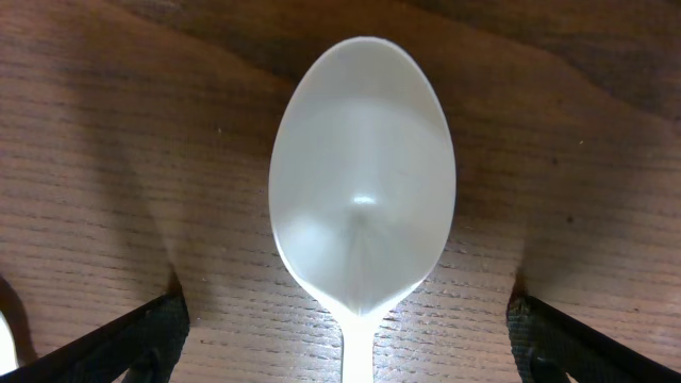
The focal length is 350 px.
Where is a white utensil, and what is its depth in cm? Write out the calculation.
Position in the image: (363, 171)
Opposite edges: (270, 210), (452, 210)
Size in the image = 452 - 270 = 182 px
True size ≈ 3.7 cm
Distance from the camera = focal length · true size / size in the image = 350 · 3.7 / 182 = 7.1 cm
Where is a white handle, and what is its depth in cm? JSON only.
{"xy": [358, 339], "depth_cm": 9.7}
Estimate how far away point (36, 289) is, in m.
0.092
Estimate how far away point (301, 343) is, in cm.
10.0
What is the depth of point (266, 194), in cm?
8.1
